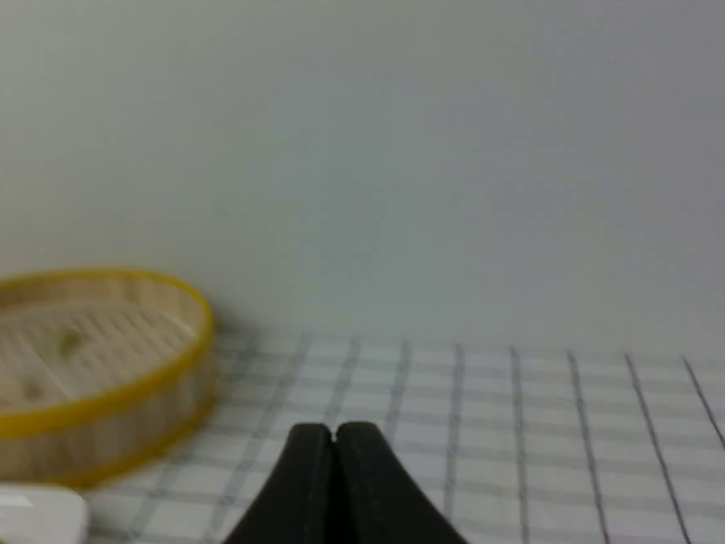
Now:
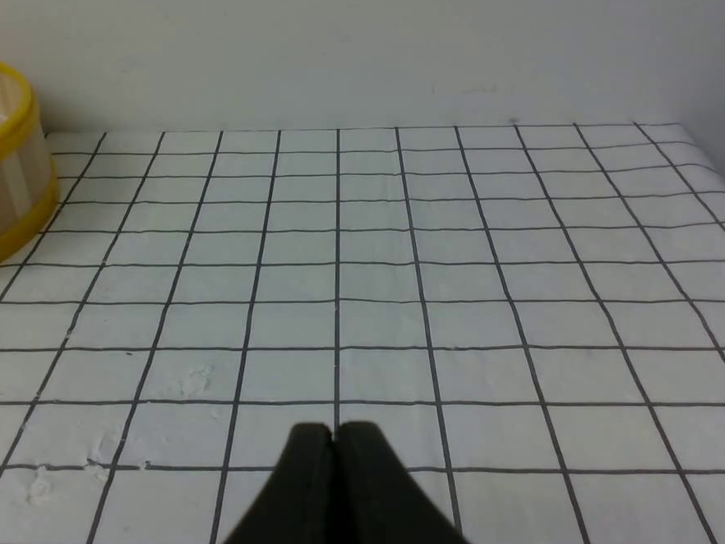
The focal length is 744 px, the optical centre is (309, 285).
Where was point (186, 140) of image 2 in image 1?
[322, 346]
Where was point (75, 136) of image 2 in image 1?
[230, 336]
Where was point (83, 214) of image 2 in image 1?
[230, 410]
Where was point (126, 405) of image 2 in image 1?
out of view
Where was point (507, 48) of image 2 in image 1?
[616, 287]
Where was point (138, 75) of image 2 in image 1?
[287, 290]
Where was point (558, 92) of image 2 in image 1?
[667, 328]
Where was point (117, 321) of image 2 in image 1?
hidden
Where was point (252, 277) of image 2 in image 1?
hidden
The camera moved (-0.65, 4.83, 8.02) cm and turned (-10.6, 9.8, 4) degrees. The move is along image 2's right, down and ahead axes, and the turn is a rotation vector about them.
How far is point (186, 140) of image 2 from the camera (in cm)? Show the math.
Same point in image 1: (322, 346)
Lens distortion: small
Corrected for the turn = (322, 346) rotated by (10.6, -9.8, -4) degrees = (193, 211)
Parallax in y = 211 - 140 = 71 px
Pixels from centre = 211 - 285 = -74 px
Depth = (focal length · move down - pixels from centre · move ahead) / parallax = (744 · 4.83 - (-74) · 8.02) / 71 = (3593.52 - (-593.48)) / 71 = 4187 / 71 = 59.0 cm
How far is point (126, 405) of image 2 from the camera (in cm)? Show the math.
Same point in image 1: out of view, so can't triangulate
Depth by eye ≈ 34.9 cm
